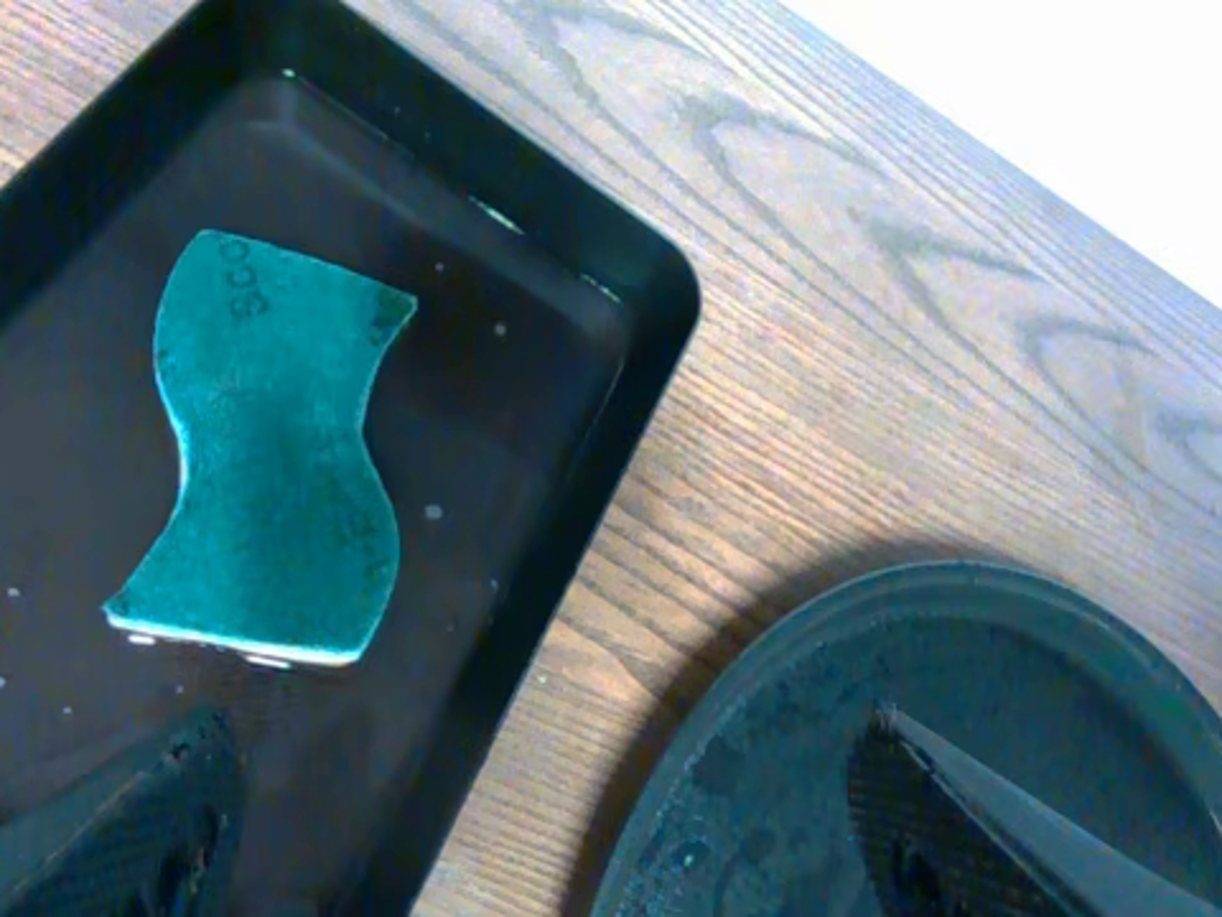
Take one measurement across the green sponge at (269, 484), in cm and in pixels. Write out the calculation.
Real size ≈ 11.5 cm
Edge pixels: (240, 651), (310, 254)
Size in the image = √((310 - 240)² + (651 - 254)²) = 403 px
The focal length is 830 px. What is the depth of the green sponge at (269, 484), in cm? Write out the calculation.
Depth = focal length · real size / size in the image = 830 · 11.5 / 403 = 23.7 cm
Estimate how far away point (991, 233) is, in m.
0.419
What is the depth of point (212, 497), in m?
0.223
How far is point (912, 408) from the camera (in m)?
0.369
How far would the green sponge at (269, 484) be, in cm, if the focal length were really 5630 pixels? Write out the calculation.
Depth = focal length · real size / size in the image = 5630 · 11.5 / 403 = 160.7 cm
